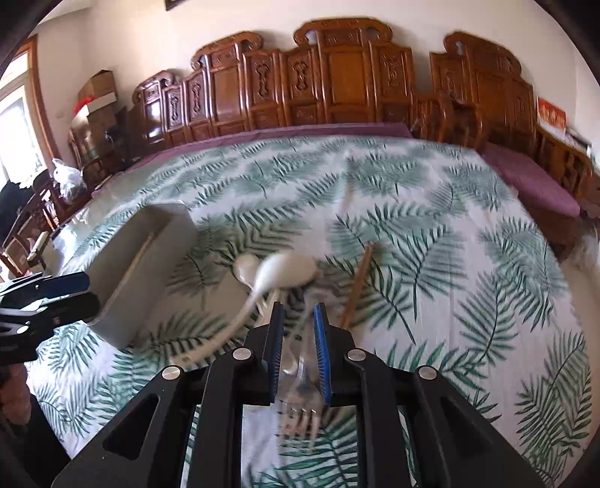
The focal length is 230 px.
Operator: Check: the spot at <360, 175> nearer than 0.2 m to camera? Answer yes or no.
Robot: No
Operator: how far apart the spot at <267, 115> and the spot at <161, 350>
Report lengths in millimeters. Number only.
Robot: 1272
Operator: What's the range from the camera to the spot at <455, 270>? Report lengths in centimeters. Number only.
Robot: 20.7
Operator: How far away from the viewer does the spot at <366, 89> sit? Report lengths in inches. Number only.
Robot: 35.7
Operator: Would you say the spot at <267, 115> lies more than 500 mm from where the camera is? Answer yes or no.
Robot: Yes
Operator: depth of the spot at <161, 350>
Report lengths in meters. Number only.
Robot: 0.188
